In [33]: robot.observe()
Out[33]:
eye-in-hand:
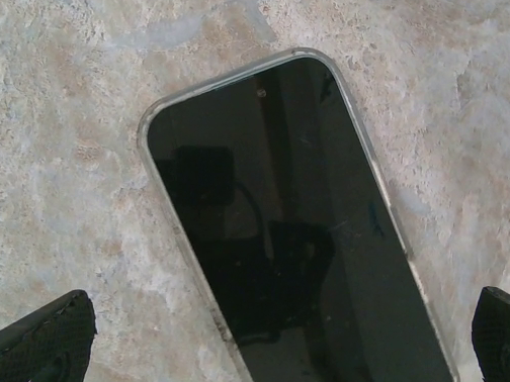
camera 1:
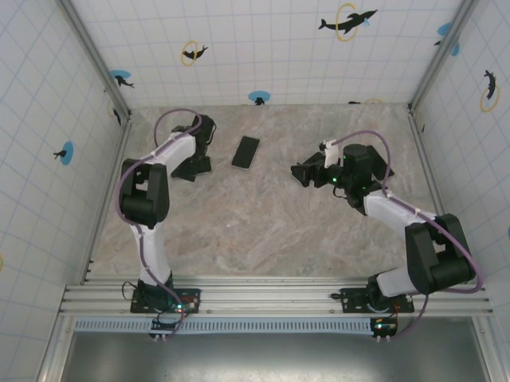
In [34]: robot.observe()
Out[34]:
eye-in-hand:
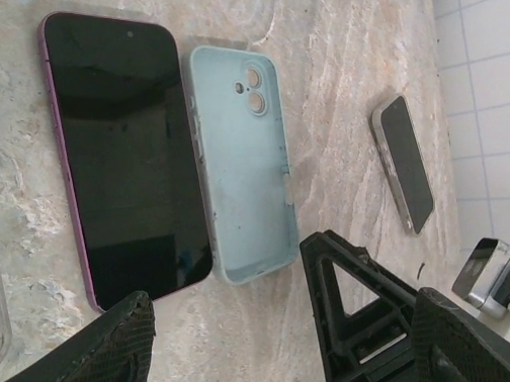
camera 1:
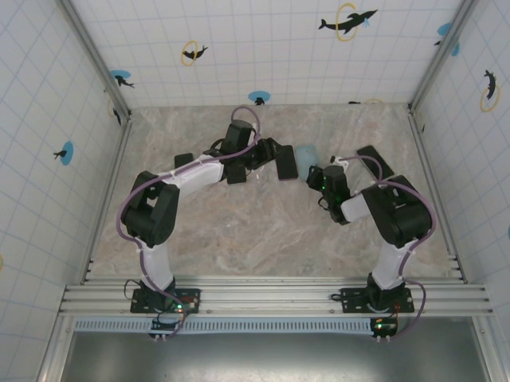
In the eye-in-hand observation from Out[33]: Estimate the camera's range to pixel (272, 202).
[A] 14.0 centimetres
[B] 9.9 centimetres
A
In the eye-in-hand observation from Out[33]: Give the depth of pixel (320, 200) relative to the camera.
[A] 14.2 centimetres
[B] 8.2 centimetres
A
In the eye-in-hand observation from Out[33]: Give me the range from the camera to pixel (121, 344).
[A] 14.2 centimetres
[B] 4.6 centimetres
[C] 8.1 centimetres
A
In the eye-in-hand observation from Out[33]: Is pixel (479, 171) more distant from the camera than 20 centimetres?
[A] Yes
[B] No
B
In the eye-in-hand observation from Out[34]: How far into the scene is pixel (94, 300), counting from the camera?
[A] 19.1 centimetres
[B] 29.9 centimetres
A
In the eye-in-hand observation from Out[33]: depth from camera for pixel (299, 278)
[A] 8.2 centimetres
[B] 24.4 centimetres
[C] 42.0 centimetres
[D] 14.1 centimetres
D
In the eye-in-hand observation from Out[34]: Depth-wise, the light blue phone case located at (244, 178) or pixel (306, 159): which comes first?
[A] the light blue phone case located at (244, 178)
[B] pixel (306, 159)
A
